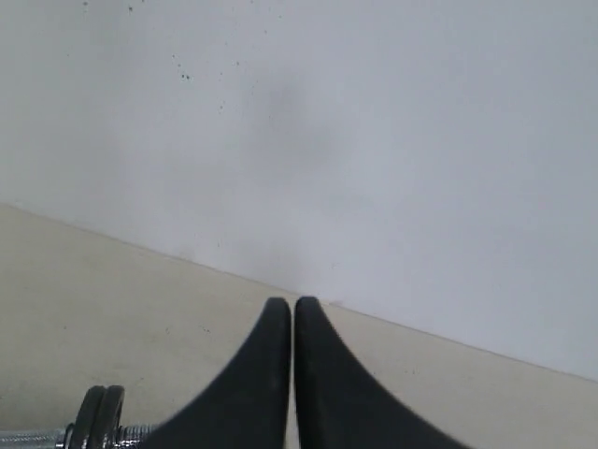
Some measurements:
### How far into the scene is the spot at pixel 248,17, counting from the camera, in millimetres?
586 mm

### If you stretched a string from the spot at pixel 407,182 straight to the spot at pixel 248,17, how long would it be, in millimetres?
292 mm

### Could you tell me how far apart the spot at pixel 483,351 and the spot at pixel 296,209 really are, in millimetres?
326 mm

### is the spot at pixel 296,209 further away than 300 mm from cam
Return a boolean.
true

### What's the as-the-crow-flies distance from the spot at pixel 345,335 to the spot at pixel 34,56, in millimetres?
650 mm

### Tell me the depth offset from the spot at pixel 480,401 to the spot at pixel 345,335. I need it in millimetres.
99 mm

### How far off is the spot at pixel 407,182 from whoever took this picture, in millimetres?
590 mm

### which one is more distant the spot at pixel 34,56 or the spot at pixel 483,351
the spot at pixel 34,56

